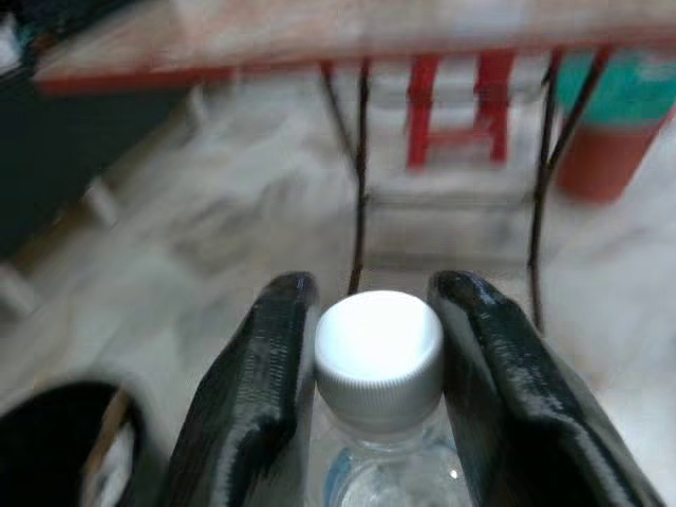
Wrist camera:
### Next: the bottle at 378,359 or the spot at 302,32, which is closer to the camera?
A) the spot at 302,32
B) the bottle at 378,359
B) the bottle at 378,359

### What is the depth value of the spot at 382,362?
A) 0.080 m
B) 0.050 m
A) 0.080 m

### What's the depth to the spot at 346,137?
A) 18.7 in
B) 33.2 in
B) 33.2 in

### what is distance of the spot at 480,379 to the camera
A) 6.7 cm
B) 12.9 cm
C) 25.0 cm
A) 6.7 cm

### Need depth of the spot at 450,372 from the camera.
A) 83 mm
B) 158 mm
A) 83 mm

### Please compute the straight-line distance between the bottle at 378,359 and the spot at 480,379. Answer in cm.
2.0 cm.

